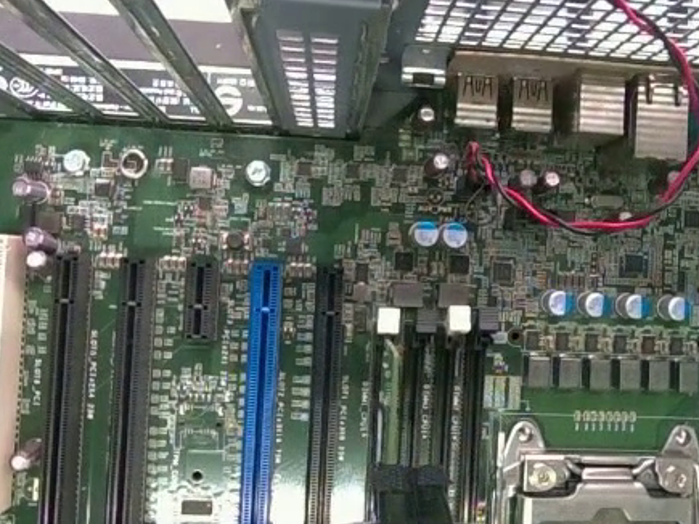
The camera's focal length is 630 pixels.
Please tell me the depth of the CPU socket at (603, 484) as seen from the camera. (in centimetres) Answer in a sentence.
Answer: I'd say 21 centimetres.
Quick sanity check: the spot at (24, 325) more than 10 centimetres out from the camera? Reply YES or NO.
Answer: YES
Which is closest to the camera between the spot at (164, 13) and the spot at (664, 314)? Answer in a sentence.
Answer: The nearer one is the spot at (164, 13).
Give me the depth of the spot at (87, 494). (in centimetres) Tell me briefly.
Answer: 21 centimetres or so.
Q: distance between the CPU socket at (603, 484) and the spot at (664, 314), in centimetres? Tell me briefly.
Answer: roughly 6 centimetres
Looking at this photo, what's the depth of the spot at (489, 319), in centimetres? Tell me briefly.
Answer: 20 centimetres from the camera.
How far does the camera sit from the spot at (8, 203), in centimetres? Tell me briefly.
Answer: Close to 21 centimetres.
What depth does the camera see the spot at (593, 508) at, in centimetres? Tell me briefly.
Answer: Depth: 21 centimetres.
